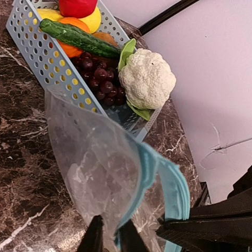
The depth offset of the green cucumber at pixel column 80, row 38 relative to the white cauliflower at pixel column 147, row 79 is -8 centimeters.
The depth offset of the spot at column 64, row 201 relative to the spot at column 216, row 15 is -35 centimeters.
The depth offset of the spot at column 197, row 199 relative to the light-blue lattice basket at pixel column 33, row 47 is 37 centimeters.
